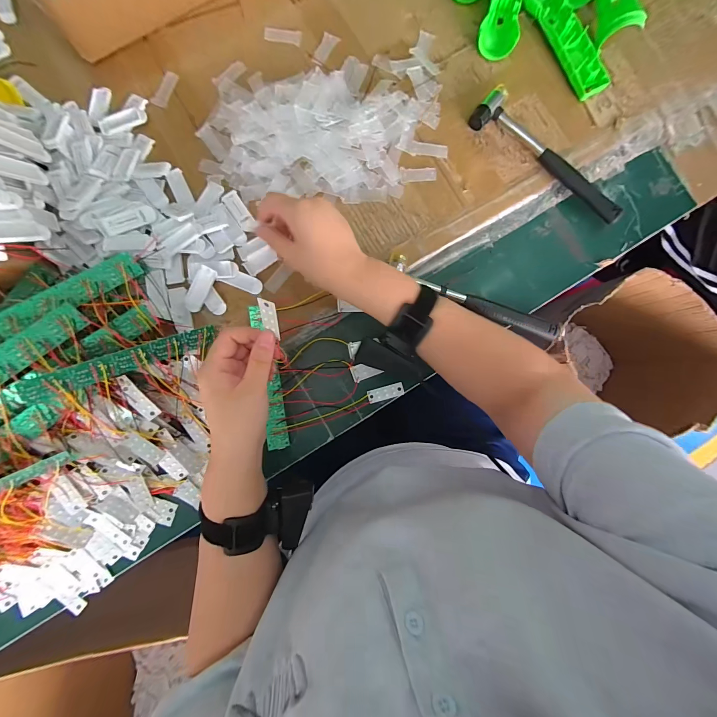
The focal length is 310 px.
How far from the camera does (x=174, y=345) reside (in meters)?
0.353

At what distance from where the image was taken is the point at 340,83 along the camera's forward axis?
0.416 m

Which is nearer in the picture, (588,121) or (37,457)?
(37,457)

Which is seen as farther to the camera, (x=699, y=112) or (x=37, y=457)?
(x=699, y=112)

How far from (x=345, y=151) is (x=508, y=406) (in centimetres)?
36.8

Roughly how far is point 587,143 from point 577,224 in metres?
0.111

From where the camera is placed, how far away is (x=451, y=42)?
0.440 m

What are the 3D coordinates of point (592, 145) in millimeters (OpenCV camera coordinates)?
(323, -295, 432)

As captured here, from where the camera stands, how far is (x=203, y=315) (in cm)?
39.3

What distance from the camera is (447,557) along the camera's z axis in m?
0.228

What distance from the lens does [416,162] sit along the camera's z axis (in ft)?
1.390

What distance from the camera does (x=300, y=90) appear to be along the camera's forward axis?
15.72 inches

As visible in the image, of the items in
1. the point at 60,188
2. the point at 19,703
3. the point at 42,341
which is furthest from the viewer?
the point at 19,703

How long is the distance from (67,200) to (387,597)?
0.523 m

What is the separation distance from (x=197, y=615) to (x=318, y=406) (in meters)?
0.231

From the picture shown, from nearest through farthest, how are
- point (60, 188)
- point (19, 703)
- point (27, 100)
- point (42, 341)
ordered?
point (42, 341)
point (60, 188)
point (27, 100)
point (19, 703)

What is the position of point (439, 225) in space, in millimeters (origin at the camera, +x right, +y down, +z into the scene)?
(109, -178, 419)

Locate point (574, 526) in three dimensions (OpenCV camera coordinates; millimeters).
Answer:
(154, 120, 223)

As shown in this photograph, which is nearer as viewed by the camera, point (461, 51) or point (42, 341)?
point (42, 341)

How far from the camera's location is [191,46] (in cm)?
42.6

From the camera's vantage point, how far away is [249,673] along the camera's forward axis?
230 millimetres

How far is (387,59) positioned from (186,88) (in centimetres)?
27.6

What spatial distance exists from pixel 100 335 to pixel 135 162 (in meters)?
0.239
